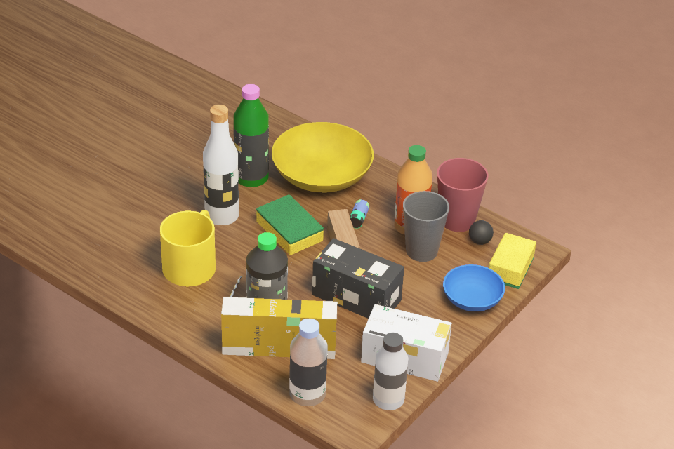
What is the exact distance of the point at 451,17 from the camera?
14.155 ft

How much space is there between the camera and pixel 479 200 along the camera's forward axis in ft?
8.415

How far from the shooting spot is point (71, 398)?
3159 mm

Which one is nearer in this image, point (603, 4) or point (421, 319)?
point (421, 319)

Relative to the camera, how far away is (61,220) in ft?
8.509

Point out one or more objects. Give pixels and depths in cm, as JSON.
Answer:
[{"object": "bottle", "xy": [390, 373], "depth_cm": 223.0}]

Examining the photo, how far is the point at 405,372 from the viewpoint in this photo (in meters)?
2.247

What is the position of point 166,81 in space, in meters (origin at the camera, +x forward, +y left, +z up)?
(2.915, 0.336, 0.284)

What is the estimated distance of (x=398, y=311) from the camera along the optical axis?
234.8 cm

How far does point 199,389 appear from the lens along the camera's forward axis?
3.189 m

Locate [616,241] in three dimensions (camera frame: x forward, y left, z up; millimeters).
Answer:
(3592, -679, -42)

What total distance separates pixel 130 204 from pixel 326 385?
1.860 ft

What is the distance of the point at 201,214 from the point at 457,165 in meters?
0.461

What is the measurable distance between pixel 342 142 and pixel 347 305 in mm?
420

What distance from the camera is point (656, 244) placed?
11.776 feet

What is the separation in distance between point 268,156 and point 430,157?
1.207 meters

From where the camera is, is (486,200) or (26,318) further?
(486,200)

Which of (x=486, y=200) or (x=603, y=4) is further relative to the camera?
(x=603, y=4)
